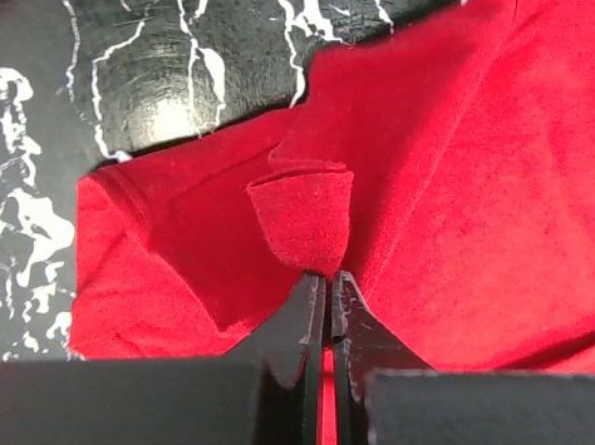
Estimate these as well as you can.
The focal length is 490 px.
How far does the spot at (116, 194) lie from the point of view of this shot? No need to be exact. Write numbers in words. Twenty-seven centimetres
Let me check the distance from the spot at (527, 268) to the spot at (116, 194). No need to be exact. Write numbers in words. Twenty-five centimetres
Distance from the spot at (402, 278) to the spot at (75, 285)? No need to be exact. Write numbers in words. Twenty centimetres
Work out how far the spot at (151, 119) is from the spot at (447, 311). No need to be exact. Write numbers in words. Twenty-one centimetres
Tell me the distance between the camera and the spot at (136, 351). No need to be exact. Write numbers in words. Thirty-one centimetres
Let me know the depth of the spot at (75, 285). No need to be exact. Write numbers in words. Thirty centimetres
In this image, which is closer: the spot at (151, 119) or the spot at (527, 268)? The spot at (151, 119)
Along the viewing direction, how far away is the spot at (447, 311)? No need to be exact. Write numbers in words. Thirty-one centimetres
